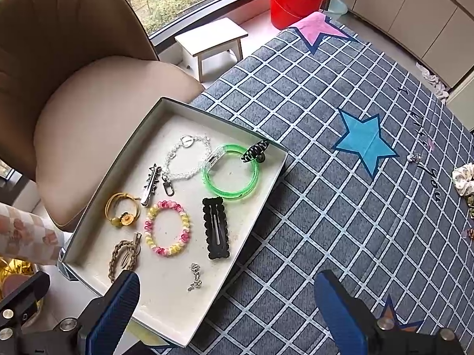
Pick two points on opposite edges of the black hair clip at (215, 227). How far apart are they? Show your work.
Physical size ≈ 8.0 cm
Edge pixels: (212, 198), (219, 258)
Apparent size = √((219 - 212)² + (258 - 198)²) = 60 px
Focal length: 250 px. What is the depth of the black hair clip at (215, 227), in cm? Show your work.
Distance = focal length · physical size / apparent size = 250 · 8.0 / 60 = 33.3 cm
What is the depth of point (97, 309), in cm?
8.4
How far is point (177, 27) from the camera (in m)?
0.931
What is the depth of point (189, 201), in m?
0.338
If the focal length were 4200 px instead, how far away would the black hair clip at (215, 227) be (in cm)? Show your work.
Distance = focal length · physical size / apparent size = 4200 · 8.0 / 60 = 560.0 cm
